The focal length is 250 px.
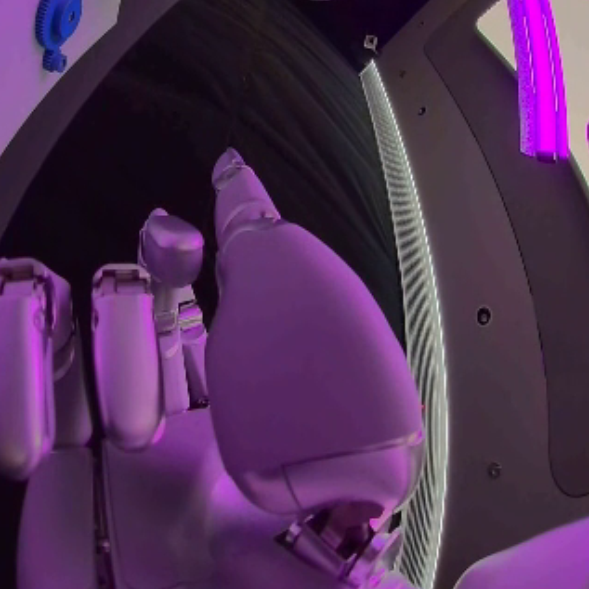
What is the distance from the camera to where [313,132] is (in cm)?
126.7

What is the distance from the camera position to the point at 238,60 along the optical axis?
3.237ft

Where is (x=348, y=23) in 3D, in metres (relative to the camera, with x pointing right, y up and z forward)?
(0.793, 2.428, 2.232)

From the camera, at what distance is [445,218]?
4.917ft

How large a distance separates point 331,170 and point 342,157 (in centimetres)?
21.9

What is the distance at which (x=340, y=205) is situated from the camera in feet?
4.159

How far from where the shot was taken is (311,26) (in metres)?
2.002

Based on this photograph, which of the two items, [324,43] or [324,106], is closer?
[324,106]

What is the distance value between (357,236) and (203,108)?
903 mm

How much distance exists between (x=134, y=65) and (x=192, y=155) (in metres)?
0.356

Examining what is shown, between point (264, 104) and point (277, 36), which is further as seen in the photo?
point (277, 36)

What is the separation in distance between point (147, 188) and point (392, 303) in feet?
4.376

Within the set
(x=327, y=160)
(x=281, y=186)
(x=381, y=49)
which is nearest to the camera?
(x=281, y=186)

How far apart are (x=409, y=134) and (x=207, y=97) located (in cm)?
176.4

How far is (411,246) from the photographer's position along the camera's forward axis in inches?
63.13

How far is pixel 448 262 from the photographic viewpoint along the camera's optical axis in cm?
142.1

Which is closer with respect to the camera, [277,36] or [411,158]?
[277,36]

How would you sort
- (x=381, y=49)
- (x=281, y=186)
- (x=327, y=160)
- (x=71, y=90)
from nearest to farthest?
(x=71, y=90) → (x=281, y=186) → (x=327, y=160) → (x=381, y=49)

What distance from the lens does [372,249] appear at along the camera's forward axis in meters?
1.401

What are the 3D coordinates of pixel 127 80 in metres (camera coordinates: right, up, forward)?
(-0.511, 0.556, 0.556)

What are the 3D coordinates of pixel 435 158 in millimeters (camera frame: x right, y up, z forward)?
(1079, 744, 1636)

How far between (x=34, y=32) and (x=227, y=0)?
5.438 feet

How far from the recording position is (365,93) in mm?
2411
